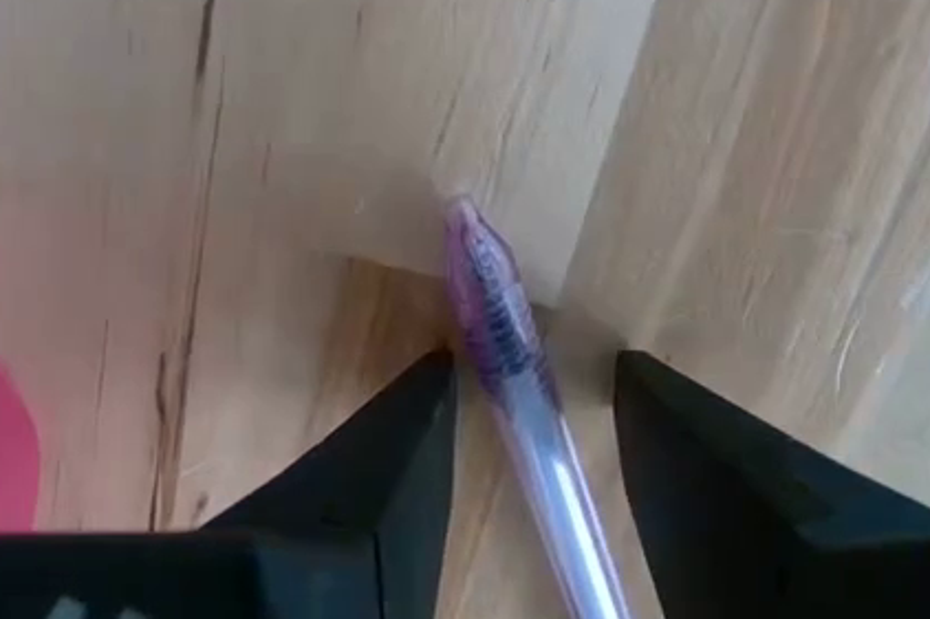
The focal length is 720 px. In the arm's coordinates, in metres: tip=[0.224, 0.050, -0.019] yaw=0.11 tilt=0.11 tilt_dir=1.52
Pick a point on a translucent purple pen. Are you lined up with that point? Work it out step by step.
Translucent purple pen: at (510, 346)
Spot straight below the gripper: (544, 380)
Gap right in the picture: about -0.006 m
Gap up in the picture: about 0.008 m
Picture right, in the arm's axes = (cos(yaw), sin(yaw)) = (cos(0.11), sin(0.11)) = (0.994, 0.110)
Picture up, in the arm's axes = (-sin(yaw), cos(yaw)) = (-0.110, 0.994)
Move = gap right * picture right + gap up * picture up = -0.006 * (0.994, 0.110) + 0.008 * (-0.110, 0.994) = (-0.007, 0.007) m
Goal = tip + move = (0.224, 0.050) + (-0.007, 0.007) = (0.217, 0.057) m
Length of the move = sqrt((-0.007)^2 + 0.007^2) = 0.010 m
Lined up (within 0.02 m)? 0.010 < 0.02, so yes
